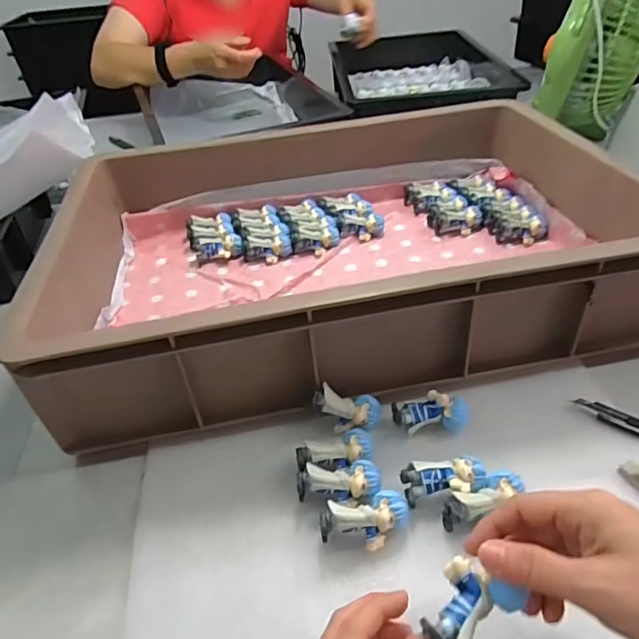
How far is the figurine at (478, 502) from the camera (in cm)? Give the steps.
Edge pixels: (441, 515), (522, 481)
True size ≈ 6.4 cm
Size in the image = √((522 − 441)² + (515 − 481)²) = 88 px
Focal length ≈ 490 px
Depth = focal length × true size ÷ size in the image = 490 × 6.4 ÷ 88 = 35.6 cm
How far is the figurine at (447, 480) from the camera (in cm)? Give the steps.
Edge pixels: (403, 490), (483, 465)
True size ≈ 6.2 cm
Size in the image = √((483 − 403)² + (490 − 465)²) = 84 px
Depth = focal length × true size ÷ size in the image = 490 × 6.2 ÷ 84 = 36.2 cm
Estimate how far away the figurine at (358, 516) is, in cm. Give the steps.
Edge pixels: (320, 531), (408, 515)
True size ≈ 6.4 cm
Size in the image = √((408 − 320)² + (531 − 515)²) = 89 px
Depth = focal length × true size ÷ size in the image = 490 × 6.4 ÷ 89 = 35.2 cm
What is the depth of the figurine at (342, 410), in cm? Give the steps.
Edge pixels: (313, 400), (379, 419)
True size ≈ 5.8 cm
Size in the image = √((379 − 313)² + (419 − 400)²) = 69 px
Depth = focal length × true size ÷ size in the image = 490 × 5.8 ÷ 69 = 41.2 cm
